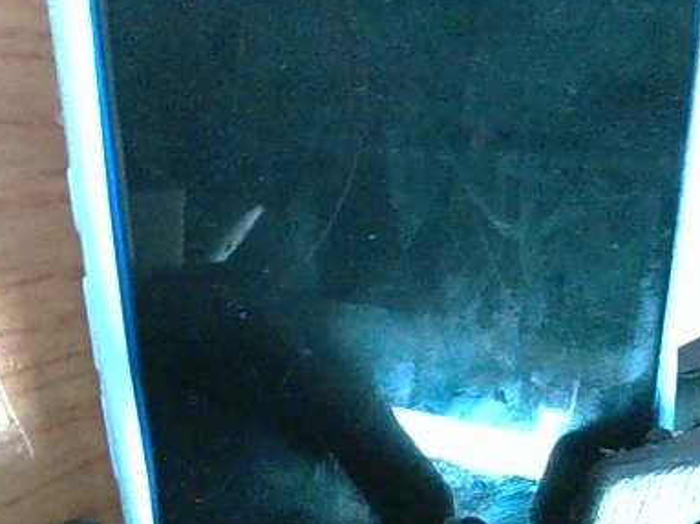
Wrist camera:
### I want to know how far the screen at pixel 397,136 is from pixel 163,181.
2.8 cm

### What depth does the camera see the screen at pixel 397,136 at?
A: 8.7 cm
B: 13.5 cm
A: 8.7 cm

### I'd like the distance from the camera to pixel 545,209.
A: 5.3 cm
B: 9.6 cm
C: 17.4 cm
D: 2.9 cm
B: 9.6 cm

